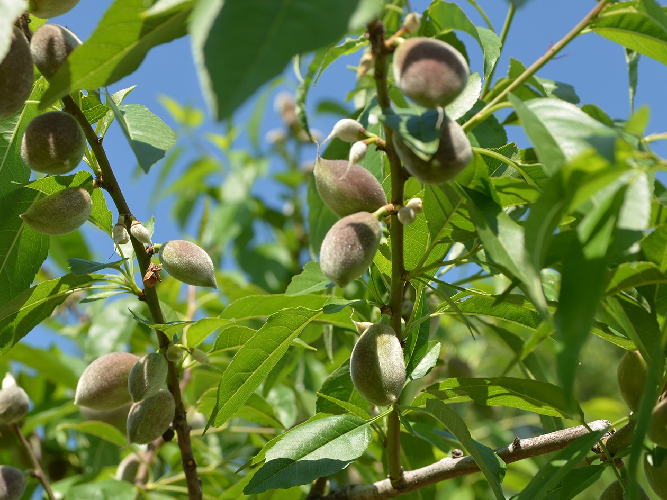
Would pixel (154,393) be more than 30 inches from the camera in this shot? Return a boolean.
false

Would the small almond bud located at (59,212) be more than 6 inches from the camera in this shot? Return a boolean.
true

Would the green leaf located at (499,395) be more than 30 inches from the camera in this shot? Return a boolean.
false

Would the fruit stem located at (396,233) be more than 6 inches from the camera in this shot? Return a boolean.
true

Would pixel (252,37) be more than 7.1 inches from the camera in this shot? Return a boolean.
true

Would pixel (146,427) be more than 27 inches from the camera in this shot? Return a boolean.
false

